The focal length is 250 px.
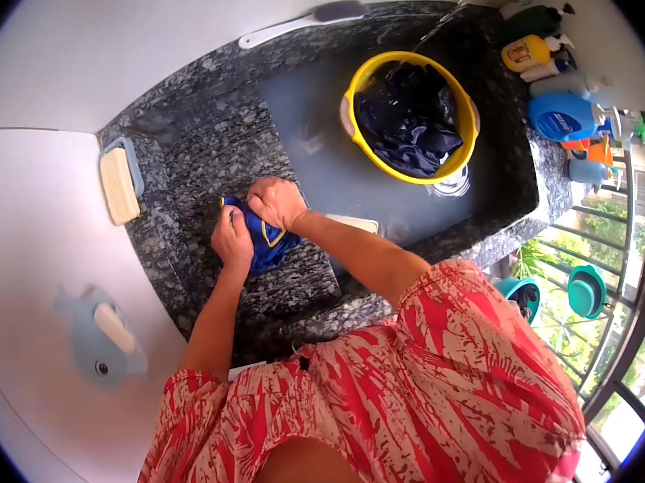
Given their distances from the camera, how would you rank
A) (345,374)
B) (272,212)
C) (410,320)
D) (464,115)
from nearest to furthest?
(345,374) < (410,320) < (272,212) < (464,115)

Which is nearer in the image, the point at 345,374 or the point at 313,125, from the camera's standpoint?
the point at 345,374

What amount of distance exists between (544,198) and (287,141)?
66.0cm

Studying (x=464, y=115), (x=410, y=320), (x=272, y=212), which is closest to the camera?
(x=410, y=320)

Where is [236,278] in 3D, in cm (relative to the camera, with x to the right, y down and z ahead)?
(-14.7, 6.4, 40.3)

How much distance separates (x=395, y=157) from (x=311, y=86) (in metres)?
0.253

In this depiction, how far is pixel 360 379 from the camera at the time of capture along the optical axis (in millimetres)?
189

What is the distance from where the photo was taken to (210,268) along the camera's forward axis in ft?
1.633

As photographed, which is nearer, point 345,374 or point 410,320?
point 345,374

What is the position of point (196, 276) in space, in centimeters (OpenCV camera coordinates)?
(-27.5, 7.9, 49.0)

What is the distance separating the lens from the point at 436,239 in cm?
56.1

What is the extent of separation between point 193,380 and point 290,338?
0.740ft

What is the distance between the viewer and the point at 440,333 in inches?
6.86

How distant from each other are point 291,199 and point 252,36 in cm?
31.0

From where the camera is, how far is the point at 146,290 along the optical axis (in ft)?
1.223

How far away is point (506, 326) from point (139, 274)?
0.536 meters

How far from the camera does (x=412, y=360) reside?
0.611 feet

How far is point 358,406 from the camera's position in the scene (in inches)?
6.12

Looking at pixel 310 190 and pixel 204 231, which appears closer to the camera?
pixel 204 231

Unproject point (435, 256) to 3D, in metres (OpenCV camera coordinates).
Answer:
(0.243, 0.033, 0.495)

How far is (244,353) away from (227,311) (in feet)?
0.490

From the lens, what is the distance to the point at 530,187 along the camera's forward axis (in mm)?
449

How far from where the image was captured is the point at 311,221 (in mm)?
403
